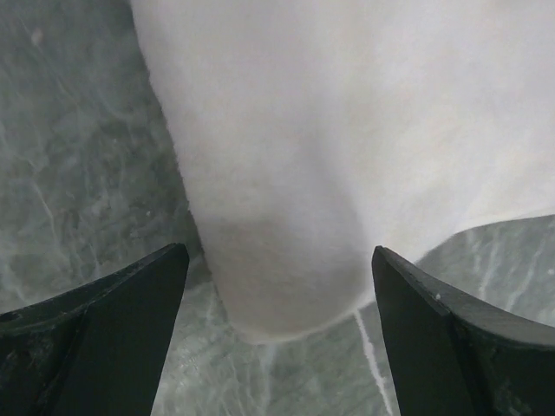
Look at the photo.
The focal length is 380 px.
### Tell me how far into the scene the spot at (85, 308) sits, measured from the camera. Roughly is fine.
8 cm

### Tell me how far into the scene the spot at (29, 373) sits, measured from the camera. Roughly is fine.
6 cm

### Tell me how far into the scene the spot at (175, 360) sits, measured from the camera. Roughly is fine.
17 cm

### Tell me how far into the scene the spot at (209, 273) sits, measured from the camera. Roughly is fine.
17 cm

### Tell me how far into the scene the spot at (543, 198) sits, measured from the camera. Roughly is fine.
23 cm

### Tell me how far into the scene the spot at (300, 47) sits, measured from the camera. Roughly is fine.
15 cm

